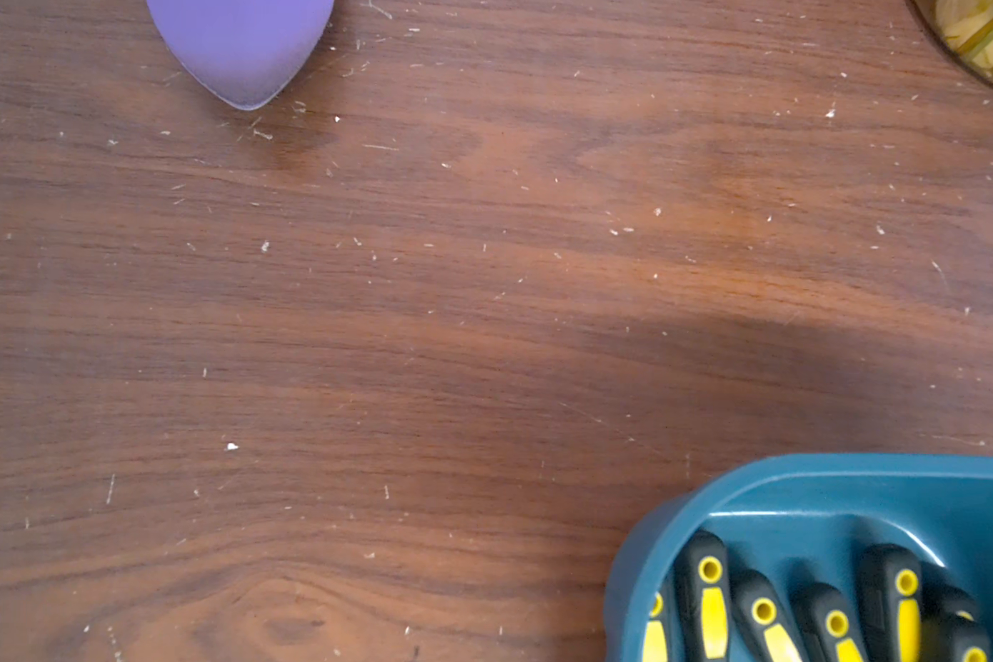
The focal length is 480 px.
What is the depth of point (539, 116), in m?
0.201
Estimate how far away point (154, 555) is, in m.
0.166
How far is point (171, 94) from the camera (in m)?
0.186
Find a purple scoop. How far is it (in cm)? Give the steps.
Location: (239, 19)
Edge pixels: (154, 23), (326, 23)
Span in the image = 326 - 154 = 172 px
True span ≈ 6.1 cm
Depth = focal length * true span / span in the image = 480 * 6.1 / 172 = 17.0 cm
